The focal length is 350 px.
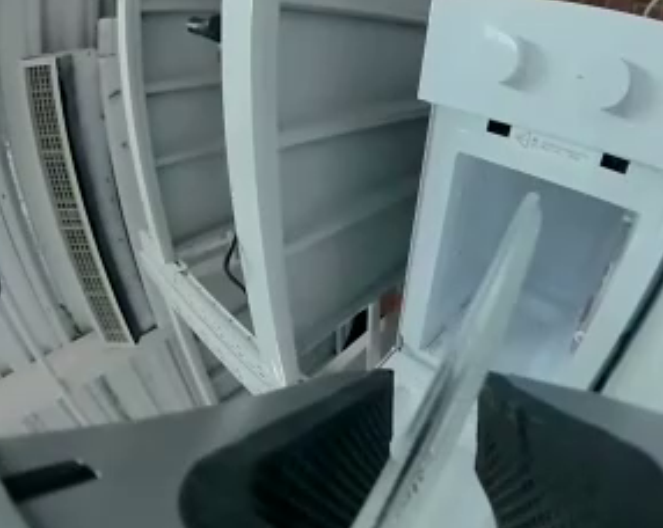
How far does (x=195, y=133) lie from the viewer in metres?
0.71

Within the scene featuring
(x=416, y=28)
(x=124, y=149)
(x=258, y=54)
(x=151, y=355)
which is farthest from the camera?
(x=151, y=355)

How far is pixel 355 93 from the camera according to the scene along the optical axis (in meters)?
0.43

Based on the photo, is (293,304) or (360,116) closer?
(360,116)

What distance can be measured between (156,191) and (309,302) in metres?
0.40

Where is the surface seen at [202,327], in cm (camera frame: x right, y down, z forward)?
(-25.6, 12.8, 71.8)

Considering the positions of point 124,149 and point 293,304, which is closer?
point 293,304

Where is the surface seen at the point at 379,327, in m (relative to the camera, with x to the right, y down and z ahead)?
(0.095, 0.133, 0.729)

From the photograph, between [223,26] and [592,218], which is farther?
[592,218]

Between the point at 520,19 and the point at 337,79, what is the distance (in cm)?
25.5

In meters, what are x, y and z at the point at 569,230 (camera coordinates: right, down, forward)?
(0.379, -0.044, 0.477)

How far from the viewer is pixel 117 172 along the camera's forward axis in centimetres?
124.0

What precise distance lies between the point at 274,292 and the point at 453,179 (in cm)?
25.2

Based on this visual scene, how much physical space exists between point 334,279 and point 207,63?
500mm

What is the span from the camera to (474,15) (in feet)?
0.67

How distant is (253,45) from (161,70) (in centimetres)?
44.6

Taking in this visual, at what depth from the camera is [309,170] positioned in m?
0.44

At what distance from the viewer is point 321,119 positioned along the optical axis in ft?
1.33

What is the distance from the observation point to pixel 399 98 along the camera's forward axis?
19.45 inches

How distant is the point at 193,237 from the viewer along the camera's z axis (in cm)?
82.6

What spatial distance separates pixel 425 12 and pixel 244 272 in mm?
444

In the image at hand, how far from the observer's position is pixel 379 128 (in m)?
0.49

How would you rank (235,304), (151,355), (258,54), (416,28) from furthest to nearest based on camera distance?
(151,355) > (235,304) > (416,28) > (258,54)
